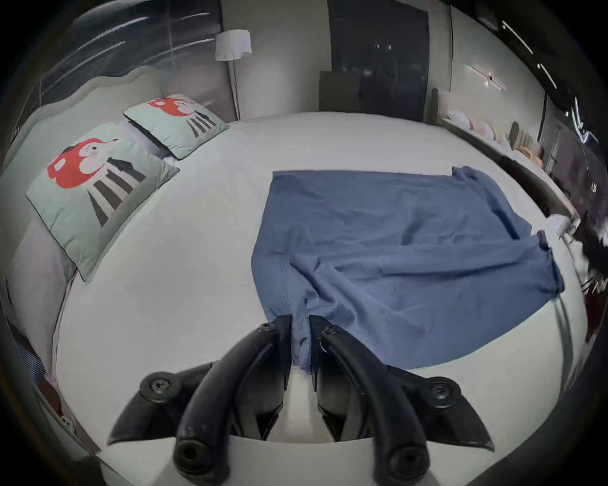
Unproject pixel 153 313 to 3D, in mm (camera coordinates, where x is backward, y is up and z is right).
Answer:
(-164, -91, -193)

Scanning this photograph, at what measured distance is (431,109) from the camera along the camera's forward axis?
5.790ft

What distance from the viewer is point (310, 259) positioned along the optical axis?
0.648 ft

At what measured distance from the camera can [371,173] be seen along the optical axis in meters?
0.331

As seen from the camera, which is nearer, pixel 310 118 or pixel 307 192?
pixel 307 192

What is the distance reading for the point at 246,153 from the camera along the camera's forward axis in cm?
46.1

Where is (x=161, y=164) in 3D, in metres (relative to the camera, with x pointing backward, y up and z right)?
(-0.390, 0.231, -0.422)

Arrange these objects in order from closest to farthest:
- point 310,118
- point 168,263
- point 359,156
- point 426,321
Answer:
point 426,321 → point 168,263 → point 359,156 → point 310,118

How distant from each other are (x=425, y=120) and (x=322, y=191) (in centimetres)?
313.8

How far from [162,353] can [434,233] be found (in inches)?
14.89

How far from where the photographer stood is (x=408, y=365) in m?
0.122

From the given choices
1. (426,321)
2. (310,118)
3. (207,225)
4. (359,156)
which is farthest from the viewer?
(310,118)

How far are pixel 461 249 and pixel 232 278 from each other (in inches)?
11.93

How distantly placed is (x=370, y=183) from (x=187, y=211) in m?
0.347

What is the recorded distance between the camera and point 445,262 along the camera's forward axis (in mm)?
177

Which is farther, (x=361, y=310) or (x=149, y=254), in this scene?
(x=149, y=254)

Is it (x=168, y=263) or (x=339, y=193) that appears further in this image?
(x=339, y=193)

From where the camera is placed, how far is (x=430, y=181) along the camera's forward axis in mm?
311

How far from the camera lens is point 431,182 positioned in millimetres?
306

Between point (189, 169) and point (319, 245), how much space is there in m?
0.483

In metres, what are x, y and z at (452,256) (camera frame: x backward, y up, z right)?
(-0.181, -0.018, 0.191)

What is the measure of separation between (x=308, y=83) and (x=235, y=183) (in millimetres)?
2408

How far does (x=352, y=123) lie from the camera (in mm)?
679
